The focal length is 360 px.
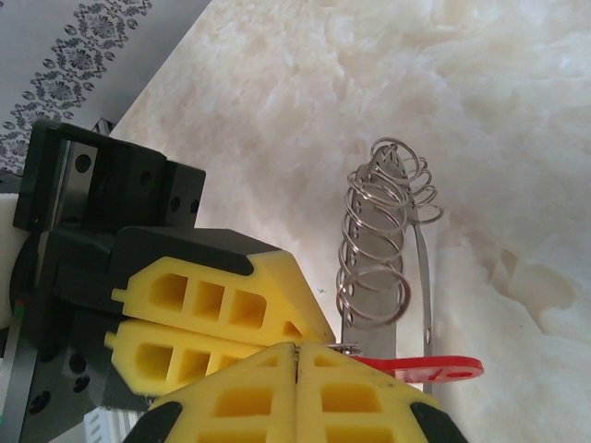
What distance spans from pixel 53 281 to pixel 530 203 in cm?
22.4

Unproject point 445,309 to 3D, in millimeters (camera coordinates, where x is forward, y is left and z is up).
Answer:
(209, -86, -49)

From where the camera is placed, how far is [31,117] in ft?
1.811

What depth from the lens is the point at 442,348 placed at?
0.204 meters

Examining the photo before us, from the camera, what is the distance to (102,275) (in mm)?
103

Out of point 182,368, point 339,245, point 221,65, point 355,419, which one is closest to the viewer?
point 355,419

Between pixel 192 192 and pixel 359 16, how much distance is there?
0.256 metres

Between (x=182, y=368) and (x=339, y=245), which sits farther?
(x=339, y=245)

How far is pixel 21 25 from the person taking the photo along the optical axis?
1.552 ft

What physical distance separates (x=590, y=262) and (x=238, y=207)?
25.7 centimetres

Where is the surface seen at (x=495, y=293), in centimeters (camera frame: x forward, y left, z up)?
(19.7, -10.9, -3.7)

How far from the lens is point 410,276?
0.744 ft

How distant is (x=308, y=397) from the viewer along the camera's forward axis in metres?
0.066

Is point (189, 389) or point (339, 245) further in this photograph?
point (339, 245)

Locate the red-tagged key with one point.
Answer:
[434,367]

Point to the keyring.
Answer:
(377, 249)

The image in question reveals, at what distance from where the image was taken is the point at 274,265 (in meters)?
0.109

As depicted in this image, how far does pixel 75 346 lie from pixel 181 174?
72 mm

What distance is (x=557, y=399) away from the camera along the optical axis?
16.9 centimetres
